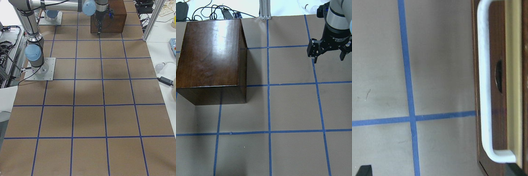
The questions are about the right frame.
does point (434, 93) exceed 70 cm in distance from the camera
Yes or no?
No
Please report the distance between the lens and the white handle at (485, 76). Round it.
It's roughly 21 cm from the lens.
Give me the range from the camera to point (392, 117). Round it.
37 cm, roughly.
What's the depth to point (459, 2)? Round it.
Maybe 35 cm.
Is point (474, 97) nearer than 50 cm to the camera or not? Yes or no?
Yes
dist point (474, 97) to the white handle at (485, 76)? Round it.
I get 17 cm.
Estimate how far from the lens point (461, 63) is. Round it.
37 cm from the camera.
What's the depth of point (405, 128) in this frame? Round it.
Around 37 cm.
